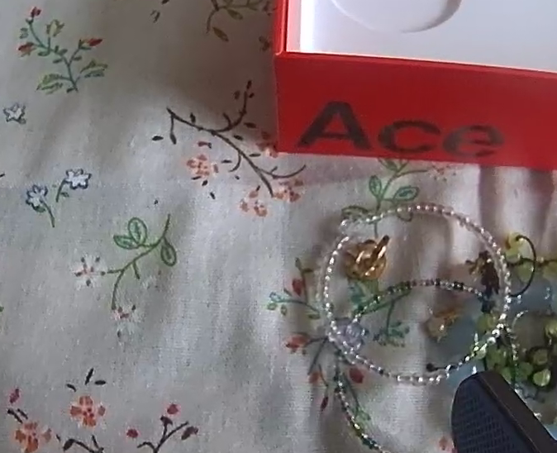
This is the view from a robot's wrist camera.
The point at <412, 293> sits 7.9 in from the camera.
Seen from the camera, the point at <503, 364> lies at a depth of 7.4 in.
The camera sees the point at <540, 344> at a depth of 7.4 in.
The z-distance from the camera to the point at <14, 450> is 6.6 in.
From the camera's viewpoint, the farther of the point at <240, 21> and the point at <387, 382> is the point at <240, 21>.
